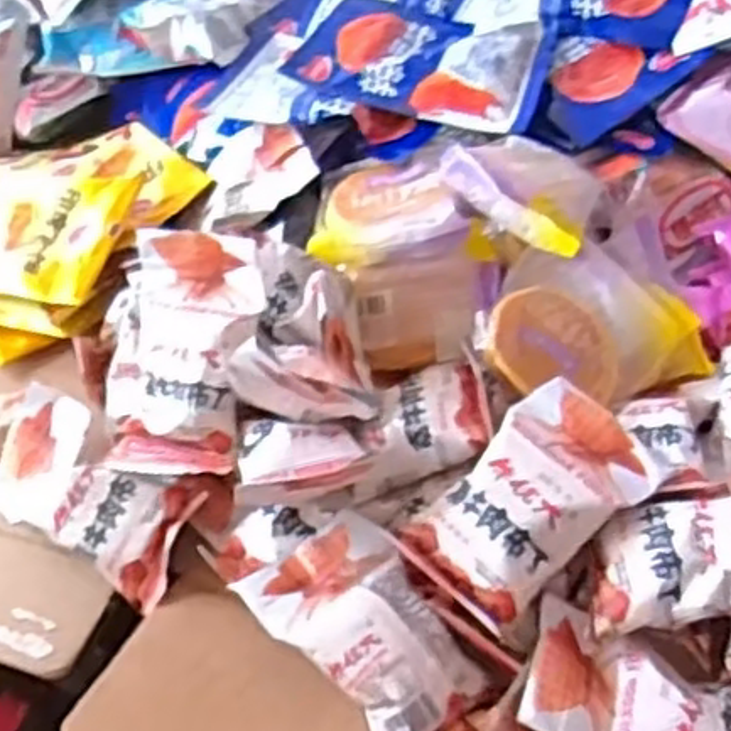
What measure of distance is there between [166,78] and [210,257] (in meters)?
0.291

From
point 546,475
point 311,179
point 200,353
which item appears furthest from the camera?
point 311,179

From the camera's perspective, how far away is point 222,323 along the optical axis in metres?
0.588

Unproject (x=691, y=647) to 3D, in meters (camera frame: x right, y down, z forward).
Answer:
(0.160, 0.138, 0.531)

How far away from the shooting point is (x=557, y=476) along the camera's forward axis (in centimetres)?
52.2

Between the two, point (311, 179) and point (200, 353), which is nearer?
point (200, 353)

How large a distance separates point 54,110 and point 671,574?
603 millimetres

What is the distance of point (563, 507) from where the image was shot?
20.09 inches

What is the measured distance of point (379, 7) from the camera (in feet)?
2.560

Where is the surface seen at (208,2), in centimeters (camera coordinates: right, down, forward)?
(-12.0, -27.6, 78.3)

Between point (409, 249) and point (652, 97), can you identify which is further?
point (652, 97)

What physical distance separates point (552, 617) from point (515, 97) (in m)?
0.352

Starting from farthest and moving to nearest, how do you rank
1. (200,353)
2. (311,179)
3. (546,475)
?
1. (311,179)
2. (200,353)
3. (546,475)

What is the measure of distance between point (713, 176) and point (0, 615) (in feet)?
1.715

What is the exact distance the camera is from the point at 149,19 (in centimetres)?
77.0

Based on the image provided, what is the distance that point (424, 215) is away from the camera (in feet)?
2.036

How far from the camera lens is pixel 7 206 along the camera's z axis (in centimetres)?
73.8

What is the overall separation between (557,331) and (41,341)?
0.358 metres

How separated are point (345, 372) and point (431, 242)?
10.3 cm

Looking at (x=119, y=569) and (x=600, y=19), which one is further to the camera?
(x=600, y=19)

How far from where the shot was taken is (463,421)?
1.846 ft

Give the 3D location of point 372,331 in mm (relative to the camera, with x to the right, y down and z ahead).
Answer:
(4, -20, 624)

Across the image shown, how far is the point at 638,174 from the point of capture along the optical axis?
679 millimetres
